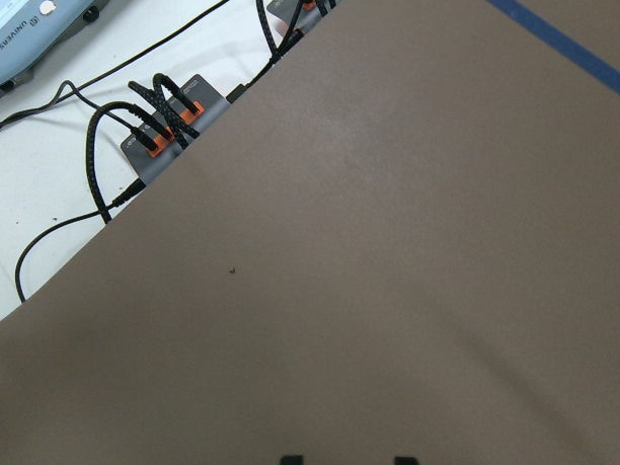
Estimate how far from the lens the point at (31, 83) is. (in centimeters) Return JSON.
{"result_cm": 46.7}
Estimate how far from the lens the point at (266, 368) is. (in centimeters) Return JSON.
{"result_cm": 25.9}
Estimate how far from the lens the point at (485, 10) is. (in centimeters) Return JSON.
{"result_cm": 28.2}
